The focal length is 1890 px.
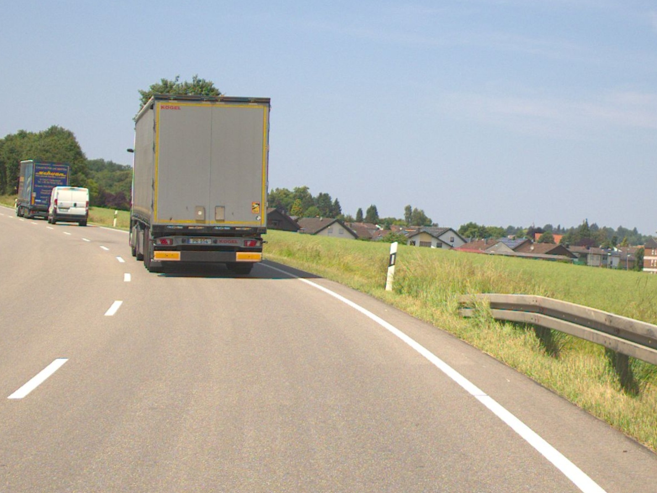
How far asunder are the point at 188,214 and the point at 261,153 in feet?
6.61

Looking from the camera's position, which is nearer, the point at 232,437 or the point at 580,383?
the point at 232,437

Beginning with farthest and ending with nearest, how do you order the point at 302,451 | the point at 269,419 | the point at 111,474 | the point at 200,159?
the point at 200,159, the point at 269,419, the point at 302,451, the point at 111,474

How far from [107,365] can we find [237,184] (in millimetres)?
22296

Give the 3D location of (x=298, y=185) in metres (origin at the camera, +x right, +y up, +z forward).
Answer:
(-0.64, 1.30, 40.61)

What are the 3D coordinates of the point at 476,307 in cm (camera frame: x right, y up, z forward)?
(204, -84, 2619)

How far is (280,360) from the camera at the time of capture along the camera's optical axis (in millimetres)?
19425

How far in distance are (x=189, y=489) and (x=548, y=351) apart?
9.82 m

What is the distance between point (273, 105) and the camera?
4058 centimetres

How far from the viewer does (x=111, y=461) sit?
38.1 feet

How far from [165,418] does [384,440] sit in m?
2.06

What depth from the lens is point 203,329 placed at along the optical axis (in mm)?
24317

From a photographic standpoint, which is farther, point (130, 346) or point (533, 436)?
point (130, 346)

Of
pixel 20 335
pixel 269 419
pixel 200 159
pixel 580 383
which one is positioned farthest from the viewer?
pixel 200 159

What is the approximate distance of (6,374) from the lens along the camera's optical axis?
17.5 meters

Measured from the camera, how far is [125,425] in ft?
44.3

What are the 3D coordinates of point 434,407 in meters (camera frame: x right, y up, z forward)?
(0.83, -1.26, 14.93)

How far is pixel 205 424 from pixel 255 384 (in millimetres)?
3241

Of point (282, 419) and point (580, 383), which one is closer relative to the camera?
point (282, 419)

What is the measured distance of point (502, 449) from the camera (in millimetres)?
12394

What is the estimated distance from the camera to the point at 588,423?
45.9ft

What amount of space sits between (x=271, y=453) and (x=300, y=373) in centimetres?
596

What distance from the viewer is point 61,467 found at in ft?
37.2
